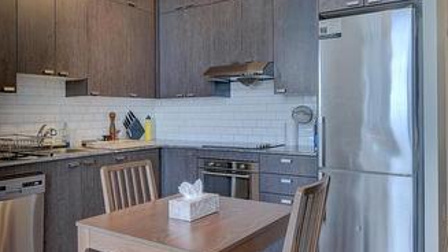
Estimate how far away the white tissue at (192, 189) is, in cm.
183.9
